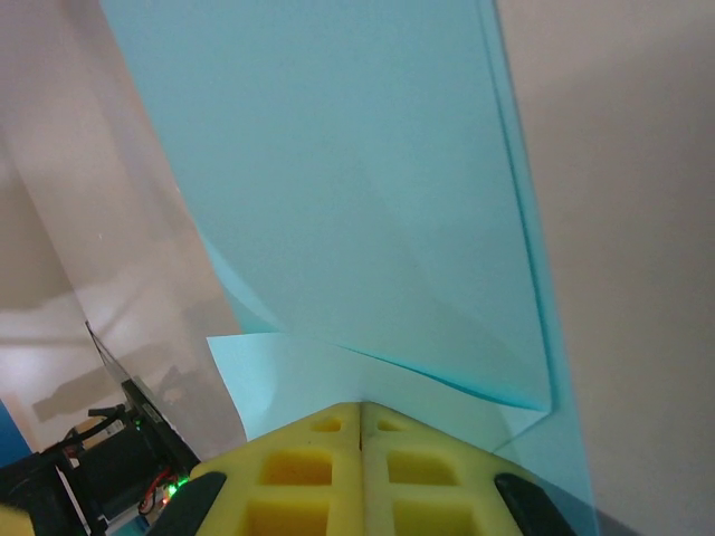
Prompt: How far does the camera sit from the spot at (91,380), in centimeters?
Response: About 64.0 centimetres

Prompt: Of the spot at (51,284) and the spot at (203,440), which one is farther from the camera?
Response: The spot at (51,284)

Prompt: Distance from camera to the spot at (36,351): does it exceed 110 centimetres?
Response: No

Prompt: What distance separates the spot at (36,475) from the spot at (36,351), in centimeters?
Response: About 32.8 centimetres

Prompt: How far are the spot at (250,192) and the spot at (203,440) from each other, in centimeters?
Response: About 23.2 centimetres

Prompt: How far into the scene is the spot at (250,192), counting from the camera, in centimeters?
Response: About 9.5 centimetres

